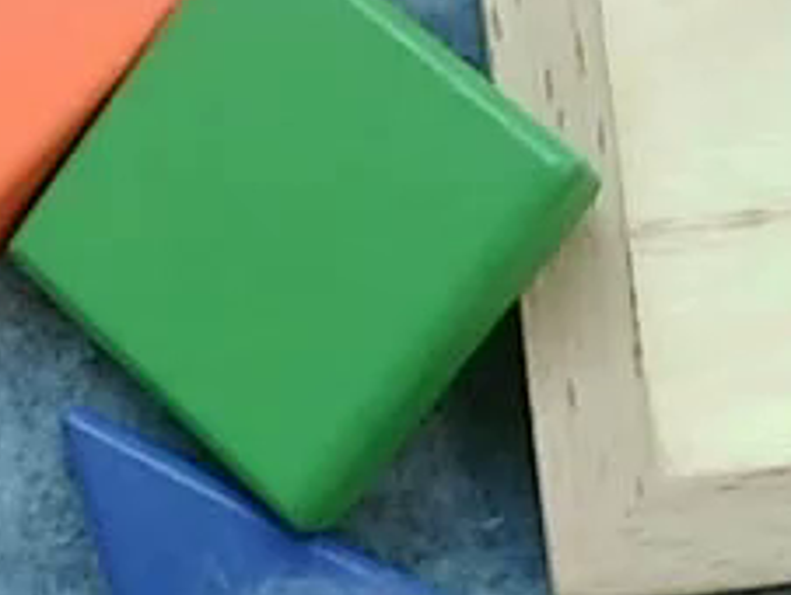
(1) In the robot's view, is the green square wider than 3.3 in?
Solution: nope
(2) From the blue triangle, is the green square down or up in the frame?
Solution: up
